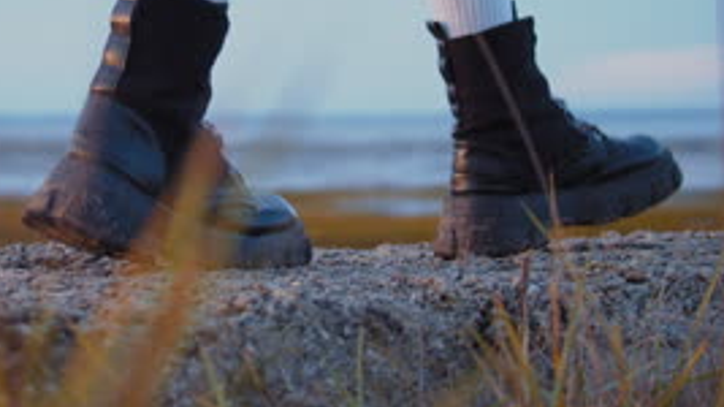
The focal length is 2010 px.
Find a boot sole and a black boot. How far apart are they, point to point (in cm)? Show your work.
Boot sole: at (142, 223), depth ≈ 180.9 cm
Black boot: at (158, 142), depth ≈ 185.9 cm
Difference in the image plane ≈ 7.2 cm
Depth difference = 185.9 - 180.9 = 5.0 cm
Distance = √(difference in the image plane² + depth difference²) = √(7.2² + 5.0²) = 8.8 cm
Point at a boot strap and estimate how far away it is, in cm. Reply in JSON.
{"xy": [120, 23], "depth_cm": 182.1}
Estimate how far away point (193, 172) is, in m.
1.860
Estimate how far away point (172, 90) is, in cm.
184.9
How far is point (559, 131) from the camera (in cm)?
216.7
